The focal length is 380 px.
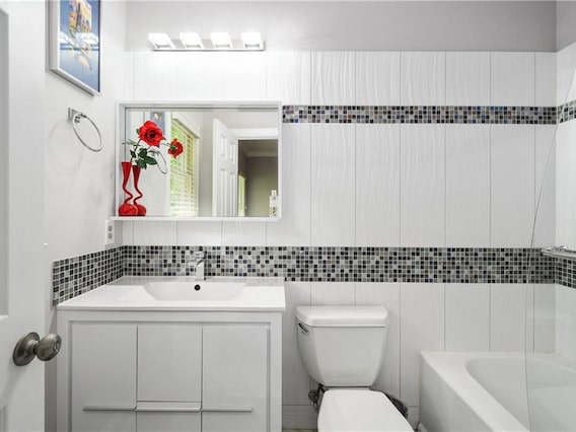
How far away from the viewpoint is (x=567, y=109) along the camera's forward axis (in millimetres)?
1036

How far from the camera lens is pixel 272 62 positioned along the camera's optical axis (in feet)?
7.19

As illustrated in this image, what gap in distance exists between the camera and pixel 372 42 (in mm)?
2217

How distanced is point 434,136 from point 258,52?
111cm

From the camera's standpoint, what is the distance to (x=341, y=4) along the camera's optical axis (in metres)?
2.21

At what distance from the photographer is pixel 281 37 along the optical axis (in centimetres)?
222

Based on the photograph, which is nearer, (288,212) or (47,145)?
(47,145)

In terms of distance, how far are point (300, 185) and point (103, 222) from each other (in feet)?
3.51

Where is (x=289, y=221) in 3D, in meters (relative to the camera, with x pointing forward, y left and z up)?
(2.20, -0.01, -0.03)

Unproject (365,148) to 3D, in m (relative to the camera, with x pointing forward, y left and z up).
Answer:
(2.17, -0.44, 0.38)

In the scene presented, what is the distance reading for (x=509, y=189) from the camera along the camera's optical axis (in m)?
2.16

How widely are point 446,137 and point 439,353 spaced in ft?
4.01

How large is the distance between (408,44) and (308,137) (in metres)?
0.80

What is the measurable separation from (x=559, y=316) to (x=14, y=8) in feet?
4.70

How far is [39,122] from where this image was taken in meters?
0.83

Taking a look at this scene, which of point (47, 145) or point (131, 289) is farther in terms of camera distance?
point (131, 289)

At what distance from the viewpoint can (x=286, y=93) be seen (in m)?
2.19

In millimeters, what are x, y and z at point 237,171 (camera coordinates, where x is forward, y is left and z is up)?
(2126, 278, 245)

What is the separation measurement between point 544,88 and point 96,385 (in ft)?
8.90

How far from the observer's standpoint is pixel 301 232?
86.5 inches

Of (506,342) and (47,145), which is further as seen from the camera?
(506,342)
